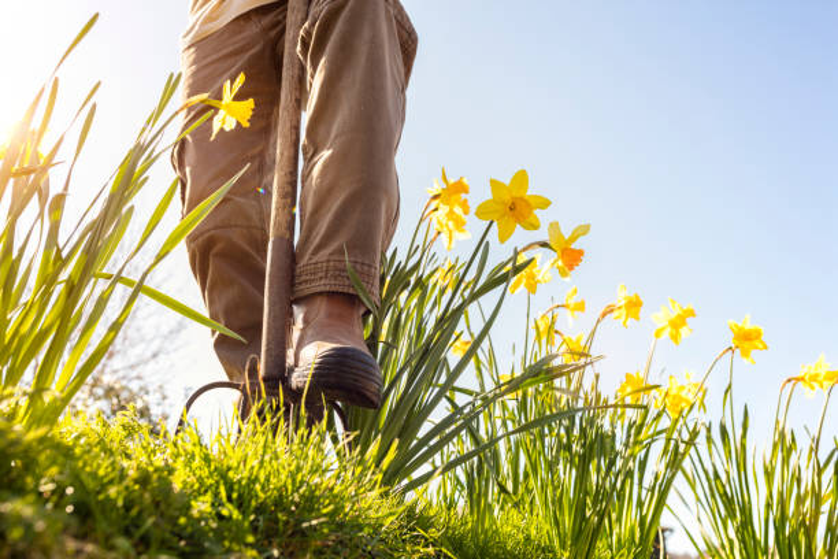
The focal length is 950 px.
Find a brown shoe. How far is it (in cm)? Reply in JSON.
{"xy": [333, 352], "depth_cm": 111.4}
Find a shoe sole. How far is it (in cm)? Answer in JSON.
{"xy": [340, 377], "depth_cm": 110.0}
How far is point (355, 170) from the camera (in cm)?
125.9
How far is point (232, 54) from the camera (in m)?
1.539
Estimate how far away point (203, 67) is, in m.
1.556
